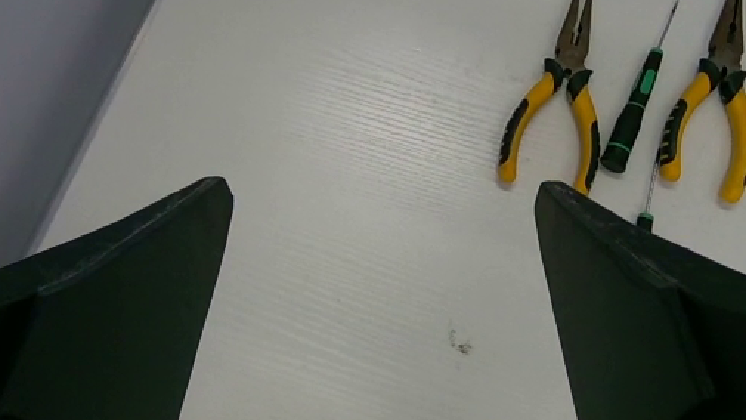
The side-to-side move that centers the gripper on the screwdriver located at (624, 135) is 6.1 inches right.
Along the gripper's pointing direction, the screwdriver located at (624, 135) lies ahead of the fingertips by 6.4 inches.
